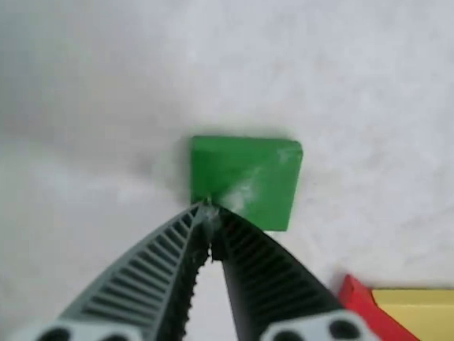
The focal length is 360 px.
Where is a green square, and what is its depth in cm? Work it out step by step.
Position in the image: (251, 176)
Edge pixels: (190, 180), (296, 185)
Size in pixels = sqrt((296 - 190)**2 + (185 - 180)**2) = 106 px
Real size ~ 3.7 cm
Depth = focal length * real size / size in pixels = 360 * 3.7 / 106 = 12.6 cm
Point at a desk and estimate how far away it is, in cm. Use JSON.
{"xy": [373, 57], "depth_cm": 10.5}
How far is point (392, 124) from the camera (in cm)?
11.8
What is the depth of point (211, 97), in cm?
11.1
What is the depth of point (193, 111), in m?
0.114
